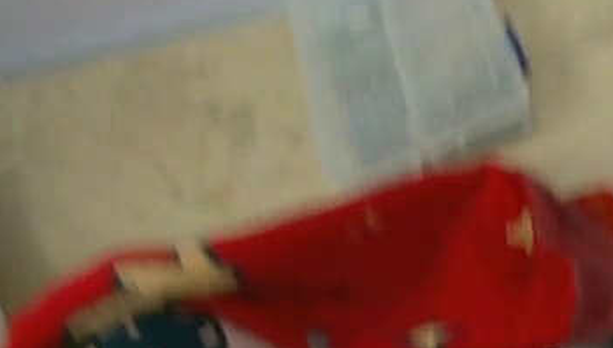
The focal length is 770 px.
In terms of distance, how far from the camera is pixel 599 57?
45.3 centimetres

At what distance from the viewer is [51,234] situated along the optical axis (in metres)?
0.661

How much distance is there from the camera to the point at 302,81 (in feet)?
1.914

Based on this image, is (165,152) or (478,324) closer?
(478,324)

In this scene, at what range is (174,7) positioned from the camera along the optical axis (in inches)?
27.55

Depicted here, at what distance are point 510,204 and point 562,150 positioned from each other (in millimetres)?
105

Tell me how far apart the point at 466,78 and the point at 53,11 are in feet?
1.493

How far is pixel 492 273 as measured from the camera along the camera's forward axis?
1.108 ft

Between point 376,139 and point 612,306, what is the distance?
0.201m

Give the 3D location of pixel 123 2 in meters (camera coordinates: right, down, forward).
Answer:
(-0.162, -0.152, 0.715)

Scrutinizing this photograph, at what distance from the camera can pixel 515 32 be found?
496 mm

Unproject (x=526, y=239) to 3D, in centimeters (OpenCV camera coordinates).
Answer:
(9.9, 3.0, 33.7)

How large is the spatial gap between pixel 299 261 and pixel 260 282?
0.83 inches

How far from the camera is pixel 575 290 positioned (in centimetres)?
30.4

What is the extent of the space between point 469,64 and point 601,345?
0.203 meters

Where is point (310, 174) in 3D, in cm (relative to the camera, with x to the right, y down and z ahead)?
(0.3, 0.1, 53.4)

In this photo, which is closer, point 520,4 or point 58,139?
point 520,4

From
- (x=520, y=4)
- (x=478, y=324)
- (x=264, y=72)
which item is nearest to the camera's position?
(x=478, y=324)

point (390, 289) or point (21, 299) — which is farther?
point (21, 299)

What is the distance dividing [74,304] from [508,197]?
198 millimetres

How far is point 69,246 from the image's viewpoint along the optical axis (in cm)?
63.9

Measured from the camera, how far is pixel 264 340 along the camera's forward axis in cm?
34.2

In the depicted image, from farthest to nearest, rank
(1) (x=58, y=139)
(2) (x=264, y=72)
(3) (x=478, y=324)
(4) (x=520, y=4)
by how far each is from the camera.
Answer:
(1) (x=58, y=139) → (2) (x=264, y=72) → (4) (x=520, y=4) → (3) (x=478, y=324)
